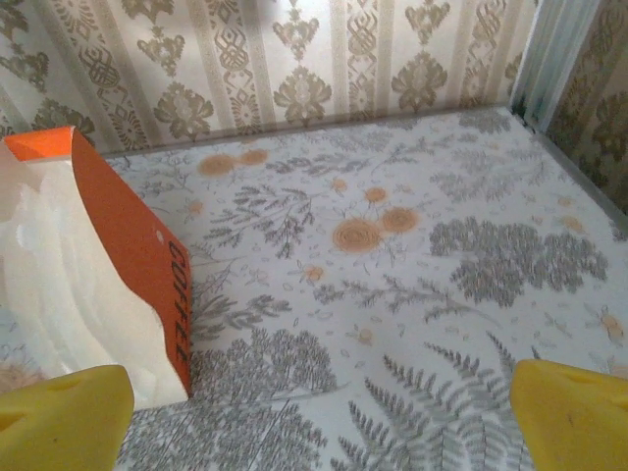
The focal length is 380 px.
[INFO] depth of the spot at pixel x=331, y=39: 0.415 m
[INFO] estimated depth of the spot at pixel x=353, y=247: 0.318 m
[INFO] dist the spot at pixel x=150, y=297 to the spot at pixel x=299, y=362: 0.102 m
